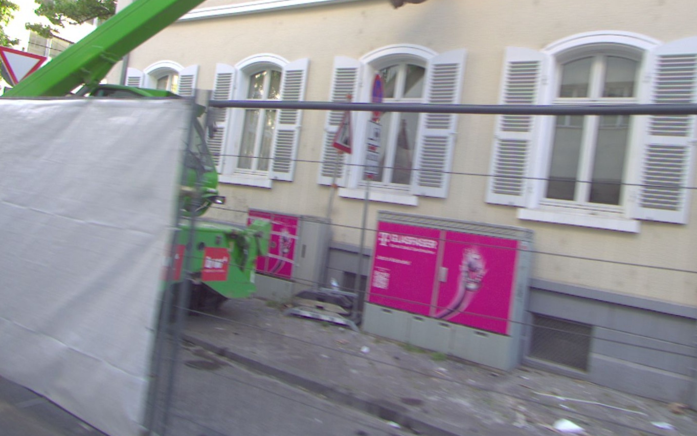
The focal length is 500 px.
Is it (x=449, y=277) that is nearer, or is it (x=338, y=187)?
(x=449, y=277)

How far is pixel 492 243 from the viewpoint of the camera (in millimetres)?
5868

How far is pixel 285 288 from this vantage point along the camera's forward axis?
25.9 ft

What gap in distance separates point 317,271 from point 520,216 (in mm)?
3026

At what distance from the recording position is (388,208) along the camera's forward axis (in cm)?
749

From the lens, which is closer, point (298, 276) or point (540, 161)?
point (540, 161)

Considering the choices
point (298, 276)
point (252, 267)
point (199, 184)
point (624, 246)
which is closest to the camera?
point (199, 184)

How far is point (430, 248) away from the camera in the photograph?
6325mm

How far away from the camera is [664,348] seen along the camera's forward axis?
17.3 ft

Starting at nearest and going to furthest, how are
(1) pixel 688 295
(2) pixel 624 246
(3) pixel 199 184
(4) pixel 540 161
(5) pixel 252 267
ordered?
(3) pixel 199 184, (1) pixel 688 295, (2) pixel 624 246, (4) pixel 540 161, (5) pixel 252 267

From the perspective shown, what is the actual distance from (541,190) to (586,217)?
735 millimetres

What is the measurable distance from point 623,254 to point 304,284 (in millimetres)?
4435

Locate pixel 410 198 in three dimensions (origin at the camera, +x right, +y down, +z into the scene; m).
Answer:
(0.90, -0.27, 7.20)

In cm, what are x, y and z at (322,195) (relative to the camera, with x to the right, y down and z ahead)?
(-42, -35, 819)

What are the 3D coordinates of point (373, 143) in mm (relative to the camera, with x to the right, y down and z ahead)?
(344, -1001, 6955)

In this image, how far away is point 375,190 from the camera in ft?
25.7

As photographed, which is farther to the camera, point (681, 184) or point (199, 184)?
point (681, 184)

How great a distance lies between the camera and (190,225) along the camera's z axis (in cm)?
256

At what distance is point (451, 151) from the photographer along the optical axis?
6891mm

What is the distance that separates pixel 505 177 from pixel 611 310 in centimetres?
201

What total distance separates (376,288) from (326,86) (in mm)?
3468

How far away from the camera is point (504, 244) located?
5.79 metres

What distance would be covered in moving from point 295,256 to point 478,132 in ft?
10.7
